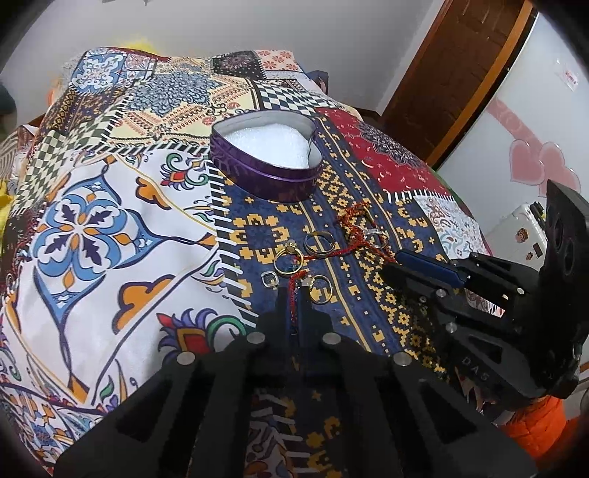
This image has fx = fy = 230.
distance from the purple heart-shaped tin at <265, 172> to the wooden door at <452, 74> (cm)? Leave out the unit.
=> 193.3
What's the depth of the point at <408, 223> in this frame (cm)? Leave out the unit.
=> 19.0
Where along the depth axis is the wooden door at <452, 74>, counting from the camera (cm)? Leave out the unit.
=> 105.8
Distance, the point at <236, 234> to the point at <457, 248> (cm)? Leave out the unit.
=> 20.8
Measure the point at <292, 149> to the point at <113, 199>, straight line. Answer in cm. Leave out the unit.
=> 14.9
Looking at this photo, is the point at <292, 149> farther from the camera than the purple heart-shaped tin at <265, 172>?
=> yes
